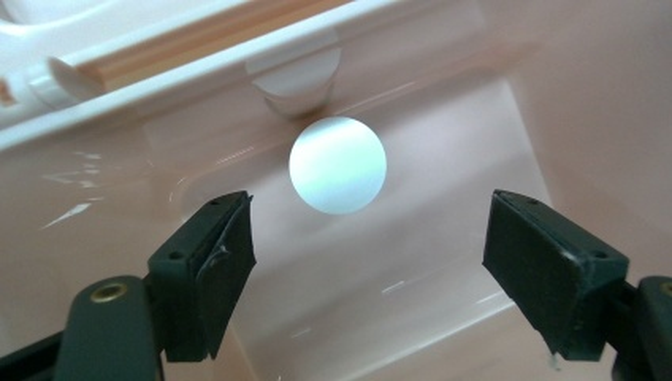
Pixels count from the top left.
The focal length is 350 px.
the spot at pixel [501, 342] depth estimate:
198 mm
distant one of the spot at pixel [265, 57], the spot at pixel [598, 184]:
the spot at pixel [598, 184]
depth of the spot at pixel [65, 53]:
82 mm
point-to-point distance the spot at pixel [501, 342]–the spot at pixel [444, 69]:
160 mm
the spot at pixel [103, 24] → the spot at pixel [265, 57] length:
46 mm
